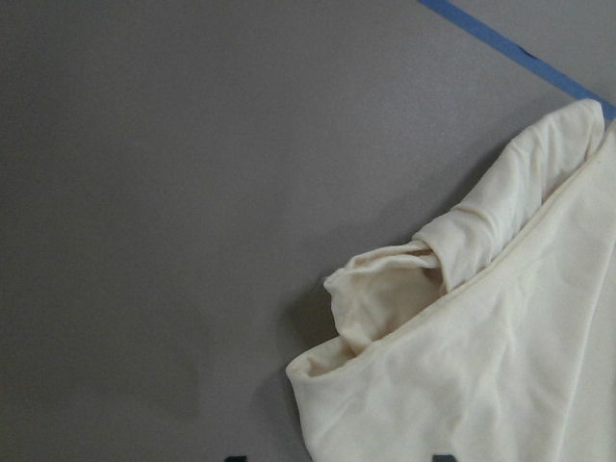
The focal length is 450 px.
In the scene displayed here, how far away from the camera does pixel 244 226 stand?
0.194 meters

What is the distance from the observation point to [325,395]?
18.6 centimetres

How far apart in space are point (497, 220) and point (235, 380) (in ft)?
0.452

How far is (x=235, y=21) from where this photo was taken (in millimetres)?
203

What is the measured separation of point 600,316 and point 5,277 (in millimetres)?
279

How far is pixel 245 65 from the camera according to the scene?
0.665 feet

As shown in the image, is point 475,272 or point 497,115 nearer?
point 475,272

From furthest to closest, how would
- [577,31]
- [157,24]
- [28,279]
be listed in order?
[577,31] → [157,24] → [28,279]

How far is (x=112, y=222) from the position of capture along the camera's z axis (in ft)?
0.591

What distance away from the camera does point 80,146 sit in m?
0.180

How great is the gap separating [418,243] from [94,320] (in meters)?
0.138

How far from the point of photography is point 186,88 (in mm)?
194

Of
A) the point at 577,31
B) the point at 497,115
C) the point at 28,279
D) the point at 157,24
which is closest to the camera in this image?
the point at 28,279

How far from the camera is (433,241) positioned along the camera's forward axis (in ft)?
0.651

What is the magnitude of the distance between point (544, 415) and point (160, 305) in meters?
0.195

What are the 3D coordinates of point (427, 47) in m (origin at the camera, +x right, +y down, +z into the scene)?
(0.061, -0.095, 0.230)

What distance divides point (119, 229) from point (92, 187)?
0.065 ft

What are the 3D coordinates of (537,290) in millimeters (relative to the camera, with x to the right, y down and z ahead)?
(119, 29, 232)

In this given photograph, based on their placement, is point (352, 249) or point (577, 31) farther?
point (577, 31)

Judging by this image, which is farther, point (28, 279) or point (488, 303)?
point (488, 303)

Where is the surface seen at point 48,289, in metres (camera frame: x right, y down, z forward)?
(-0.100, 0.021, 0.171)

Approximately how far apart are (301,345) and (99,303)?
0.084 meters

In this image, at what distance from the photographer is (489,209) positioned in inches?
8.23
